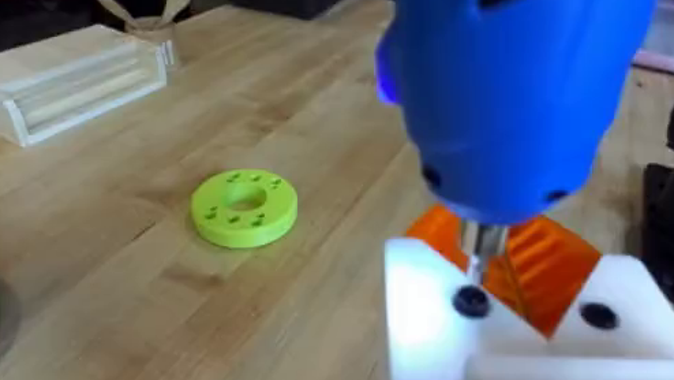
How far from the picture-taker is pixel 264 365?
33.1 centimetres

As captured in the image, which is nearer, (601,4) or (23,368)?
(601,4)

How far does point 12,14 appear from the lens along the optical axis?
3161 mm

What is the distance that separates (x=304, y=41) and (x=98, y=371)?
0.596 meters

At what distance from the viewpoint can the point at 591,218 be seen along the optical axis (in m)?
0.468

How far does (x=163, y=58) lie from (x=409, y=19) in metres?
0.624

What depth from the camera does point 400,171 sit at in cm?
51.5

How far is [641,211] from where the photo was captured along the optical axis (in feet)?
1.572

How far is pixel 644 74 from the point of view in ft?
2.480

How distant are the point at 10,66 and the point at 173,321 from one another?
1.260 ft

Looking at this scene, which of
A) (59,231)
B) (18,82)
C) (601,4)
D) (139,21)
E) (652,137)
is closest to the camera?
(601,4)

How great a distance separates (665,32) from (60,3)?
3.720 meters

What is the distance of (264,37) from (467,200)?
0.757 meters

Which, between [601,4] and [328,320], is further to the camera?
[328,320]

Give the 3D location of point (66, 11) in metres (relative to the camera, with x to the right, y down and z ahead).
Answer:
(-1.757, -1.158, 3.300)

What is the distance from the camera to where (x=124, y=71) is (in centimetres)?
61.3

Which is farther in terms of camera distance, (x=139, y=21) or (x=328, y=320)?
(x=139, y=21)

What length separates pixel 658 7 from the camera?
783mm

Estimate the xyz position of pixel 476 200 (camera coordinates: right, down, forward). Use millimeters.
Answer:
(29, 2, 103)

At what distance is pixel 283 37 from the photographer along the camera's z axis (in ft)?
2.654

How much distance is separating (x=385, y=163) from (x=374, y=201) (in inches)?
2.71

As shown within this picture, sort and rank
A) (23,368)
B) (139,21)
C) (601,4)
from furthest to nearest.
(139,21) → (23,368) → (601,4)

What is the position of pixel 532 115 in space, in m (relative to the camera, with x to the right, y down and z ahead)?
(0.034, -0.013, 0.086)
